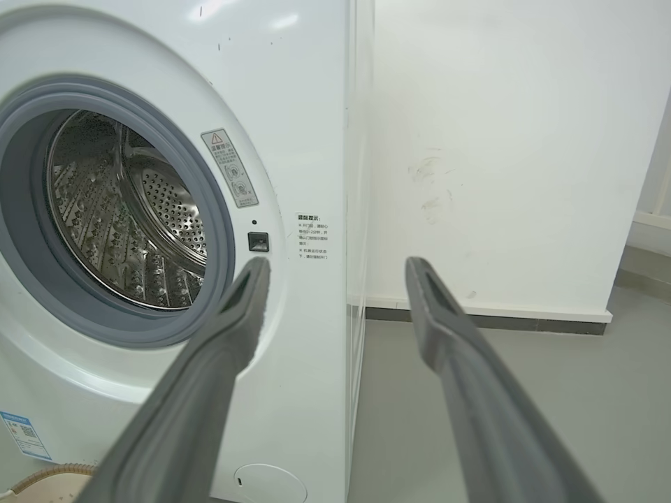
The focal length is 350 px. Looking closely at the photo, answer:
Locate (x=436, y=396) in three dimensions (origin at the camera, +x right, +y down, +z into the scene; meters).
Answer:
(0.232, 0.333, 0.794)

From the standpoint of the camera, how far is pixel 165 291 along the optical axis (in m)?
0.728

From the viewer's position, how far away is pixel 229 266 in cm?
40.2

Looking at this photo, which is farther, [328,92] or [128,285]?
[128,285]

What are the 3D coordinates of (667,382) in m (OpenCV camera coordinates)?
(0.809, 0.320, 0.810)

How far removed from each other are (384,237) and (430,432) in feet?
1.645

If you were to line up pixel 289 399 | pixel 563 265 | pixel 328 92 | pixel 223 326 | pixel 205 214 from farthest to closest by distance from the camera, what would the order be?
pixel 563 265 → pixel 289 399 → pixel 205 214 → pixel 328 92 → pixel 223 326

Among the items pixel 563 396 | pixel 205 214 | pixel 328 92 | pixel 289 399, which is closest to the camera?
pixel 328 92

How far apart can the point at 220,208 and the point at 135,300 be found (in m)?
0.305

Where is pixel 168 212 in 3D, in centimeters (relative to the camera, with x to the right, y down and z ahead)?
(-39.9, -9.5, 81.7)

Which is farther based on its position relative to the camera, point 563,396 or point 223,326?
point 563,396

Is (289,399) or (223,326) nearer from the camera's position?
(223,326)

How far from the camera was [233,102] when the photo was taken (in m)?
0.309

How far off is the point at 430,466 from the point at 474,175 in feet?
2.193

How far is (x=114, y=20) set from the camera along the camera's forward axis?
0.300 metres

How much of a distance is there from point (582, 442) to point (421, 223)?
59.3cm

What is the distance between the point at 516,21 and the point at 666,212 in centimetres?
105.0

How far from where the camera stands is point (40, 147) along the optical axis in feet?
1.470

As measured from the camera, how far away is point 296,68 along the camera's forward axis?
0.291m

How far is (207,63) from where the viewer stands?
29.9cm

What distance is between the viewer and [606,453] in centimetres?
64.8

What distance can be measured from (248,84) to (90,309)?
16.18 inches

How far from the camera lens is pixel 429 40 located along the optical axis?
787 mm
